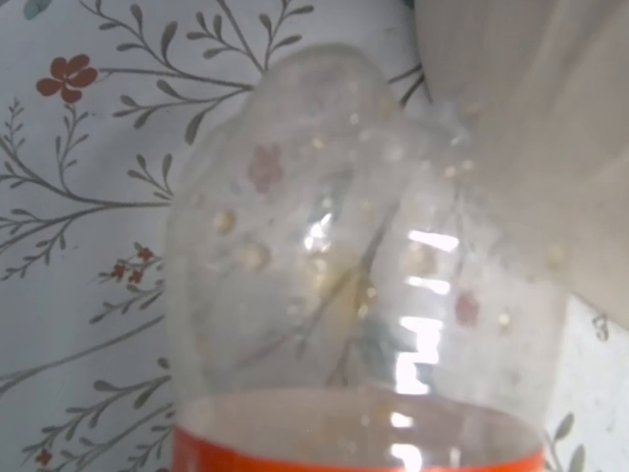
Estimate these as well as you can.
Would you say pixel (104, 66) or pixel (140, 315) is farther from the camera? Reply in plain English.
Between pixel (104, 66) and pixel (140, 315), the more distant from the lens is pixel (104, 66).
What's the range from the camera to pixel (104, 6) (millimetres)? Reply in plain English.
Pixel (104, 6) has a depth from the camera of 157mm.
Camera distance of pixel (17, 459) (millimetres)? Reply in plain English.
Looking through the camera, pixel (17, 459) is about 112mm away.
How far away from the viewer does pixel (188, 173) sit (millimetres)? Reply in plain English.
In camera coordinates, pixel (188, 173) has a depth of 132mm.
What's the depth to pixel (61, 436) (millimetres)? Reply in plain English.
Along the camera's viewing axis, pixel (61, 436) is 112mm out.
